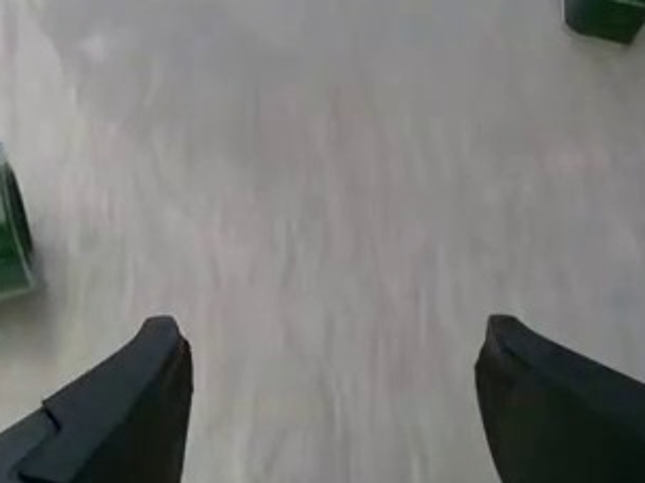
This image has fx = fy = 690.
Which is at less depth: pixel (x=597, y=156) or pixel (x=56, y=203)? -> Pixel (x=56, y=203).
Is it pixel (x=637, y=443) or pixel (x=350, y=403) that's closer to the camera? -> Pixel (x=637, y=443).
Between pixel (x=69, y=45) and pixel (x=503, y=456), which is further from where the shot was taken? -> Pixel (x=69, y=45).
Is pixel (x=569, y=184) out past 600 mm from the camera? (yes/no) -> No.
